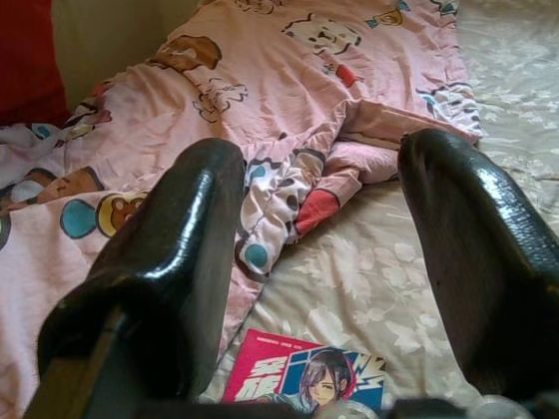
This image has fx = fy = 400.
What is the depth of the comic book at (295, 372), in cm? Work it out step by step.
Real span ≈ 15.0 cm
Opposite edges: (234, 365), (383, 383)
Apparent span = √((383 − 234)² + (383 − 365)²) = 150 px
Depth = focal length × real span ÷ apparent span = 400 × 15.0 ÷ 150 = 40.0 cm
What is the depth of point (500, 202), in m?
0.063
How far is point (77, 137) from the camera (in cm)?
63.8
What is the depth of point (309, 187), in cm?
54.1
